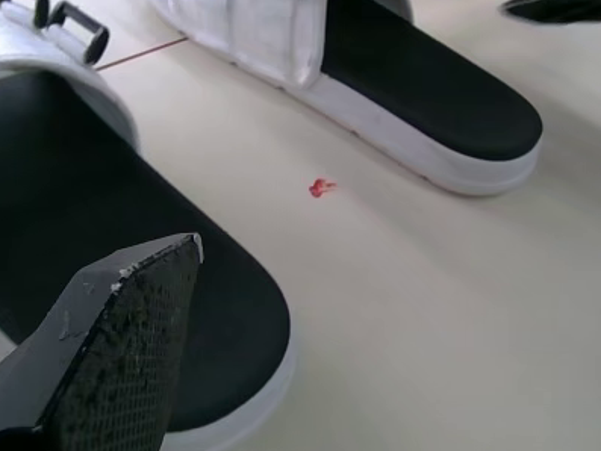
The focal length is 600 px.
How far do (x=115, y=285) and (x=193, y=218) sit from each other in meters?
0.15

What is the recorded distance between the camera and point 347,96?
0.974 ft

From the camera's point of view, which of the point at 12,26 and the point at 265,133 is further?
the point at 265,133

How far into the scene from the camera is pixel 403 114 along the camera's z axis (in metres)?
0.29

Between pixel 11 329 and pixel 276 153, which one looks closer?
pixel 11 329

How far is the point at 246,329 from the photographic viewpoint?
0.650 feet

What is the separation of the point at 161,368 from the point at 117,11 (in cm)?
31.3

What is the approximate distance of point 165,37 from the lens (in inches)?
13.28

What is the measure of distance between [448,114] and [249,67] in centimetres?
10.9

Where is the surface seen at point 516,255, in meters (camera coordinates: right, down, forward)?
(0.100, 0.013, 0.266)

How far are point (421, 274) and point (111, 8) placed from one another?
0.24 m

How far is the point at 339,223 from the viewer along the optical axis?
26.9 cm

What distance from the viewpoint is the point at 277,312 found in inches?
8.10

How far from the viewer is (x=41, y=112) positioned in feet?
0.79

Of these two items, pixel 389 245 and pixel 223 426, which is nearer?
pixel 223 426

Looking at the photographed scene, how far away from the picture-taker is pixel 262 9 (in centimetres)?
29.3

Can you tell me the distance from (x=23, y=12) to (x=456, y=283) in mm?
203

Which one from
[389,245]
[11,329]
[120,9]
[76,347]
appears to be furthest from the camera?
[120,9]

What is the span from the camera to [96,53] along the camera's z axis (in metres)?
0.21

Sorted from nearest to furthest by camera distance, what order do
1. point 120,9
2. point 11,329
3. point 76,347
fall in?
point 76,347
point 11,329
point 120,9

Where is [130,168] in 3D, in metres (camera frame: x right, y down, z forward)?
(-0.064, -0.022, 0.233)

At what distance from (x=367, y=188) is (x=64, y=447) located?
23.8 cm

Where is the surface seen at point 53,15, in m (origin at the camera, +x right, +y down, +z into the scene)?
(-0.089, -0.076, 0.220)
